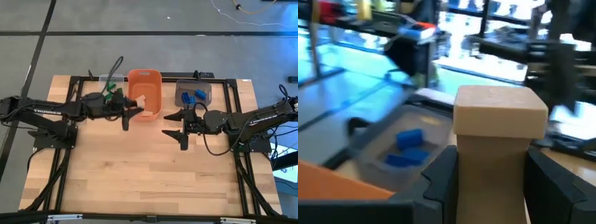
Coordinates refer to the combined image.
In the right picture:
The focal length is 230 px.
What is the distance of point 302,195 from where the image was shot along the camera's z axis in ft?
1.13

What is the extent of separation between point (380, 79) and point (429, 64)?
3.629 ft

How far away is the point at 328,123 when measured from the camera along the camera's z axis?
2177 millimetres

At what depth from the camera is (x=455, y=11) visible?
3.25 meters

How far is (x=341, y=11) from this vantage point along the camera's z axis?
2180mm

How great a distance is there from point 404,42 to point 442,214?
7.810 feet

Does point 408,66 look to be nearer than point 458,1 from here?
Yes

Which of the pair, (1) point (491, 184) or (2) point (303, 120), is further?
(2) point (303, 120)

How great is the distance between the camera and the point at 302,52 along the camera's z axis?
369.4cm

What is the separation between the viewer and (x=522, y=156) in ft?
0.31

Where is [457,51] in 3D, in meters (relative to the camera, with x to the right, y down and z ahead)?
(0.161, -0.884, 3.405)

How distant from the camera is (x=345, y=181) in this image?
310 mm

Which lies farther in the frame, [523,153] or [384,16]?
[384,16]

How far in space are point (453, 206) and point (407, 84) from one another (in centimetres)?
303.2

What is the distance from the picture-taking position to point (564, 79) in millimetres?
248

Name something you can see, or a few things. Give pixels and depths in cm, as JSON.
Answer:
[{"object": "beige block", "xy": [499, 140], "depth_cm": 9.1}]

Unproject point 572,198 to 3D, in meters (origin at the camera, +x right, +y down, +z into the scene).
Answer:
(0.033, 0.023, 0.058)

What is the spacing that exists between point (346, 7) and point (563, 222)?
8.418 ft
